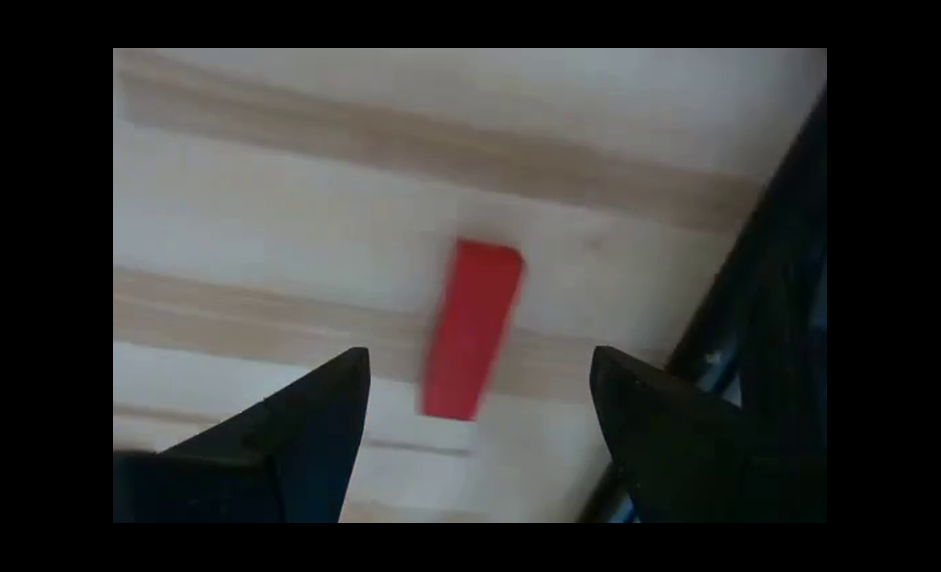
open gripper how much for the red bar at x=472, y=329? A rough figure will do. 3 centimetres
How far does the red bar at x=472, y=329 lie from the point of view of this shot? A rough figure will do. That's 17 centimetres.
